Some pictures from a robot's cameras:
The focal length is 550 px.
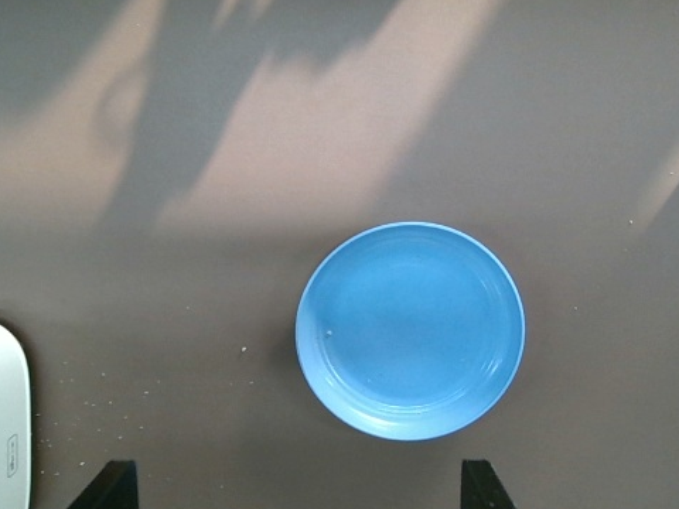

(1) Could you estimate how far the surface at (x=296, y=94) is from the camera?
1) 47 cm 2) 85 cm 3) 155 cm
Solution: 1
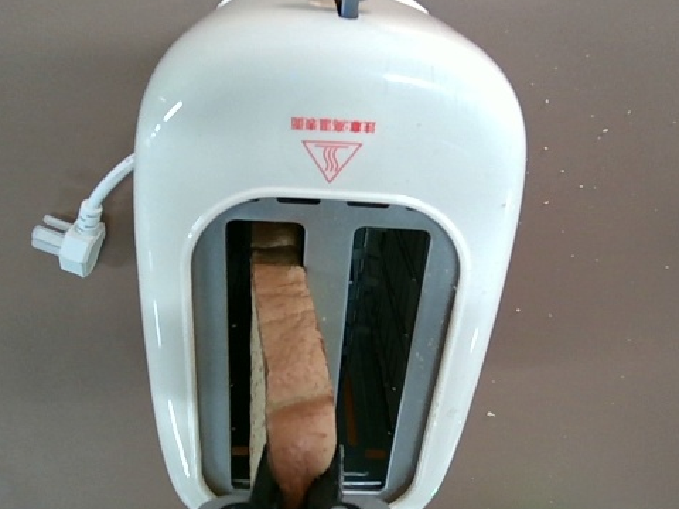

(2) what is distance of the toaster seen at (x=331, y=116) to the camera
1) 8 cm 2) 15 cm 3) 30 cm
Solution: 2
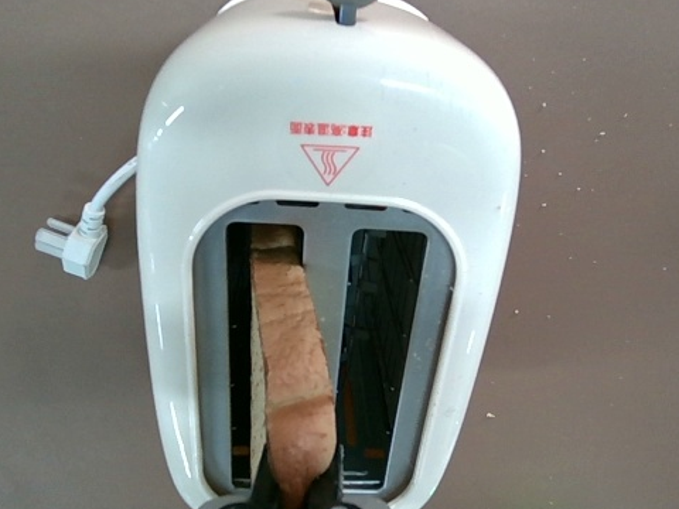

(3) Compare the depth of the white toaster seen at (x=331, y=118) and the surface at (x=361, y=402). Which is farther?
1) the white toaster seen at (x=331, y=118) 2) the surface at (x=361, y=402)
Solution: 2
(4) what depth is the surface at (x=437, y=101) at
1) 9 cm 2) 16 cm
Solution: 2
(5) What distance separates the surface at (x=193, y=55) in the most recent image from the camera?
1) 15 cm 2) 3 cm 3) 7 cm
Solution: 1
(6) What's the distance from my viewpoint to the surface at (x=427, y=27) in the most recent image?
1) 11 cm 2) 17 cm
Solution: 2
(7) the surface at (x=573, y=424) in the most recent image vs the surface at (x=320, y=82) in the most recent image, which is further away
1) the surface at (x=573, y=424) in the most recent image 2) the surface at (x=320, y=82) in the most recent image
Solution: 1
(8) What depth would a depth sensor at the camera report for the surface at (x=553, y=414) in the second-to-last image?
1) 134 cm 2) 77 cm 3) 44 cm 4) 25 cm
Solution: 3
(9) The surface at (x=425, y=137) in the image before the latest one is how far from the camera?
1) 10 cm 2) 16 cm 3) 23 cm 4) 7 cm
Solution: 2
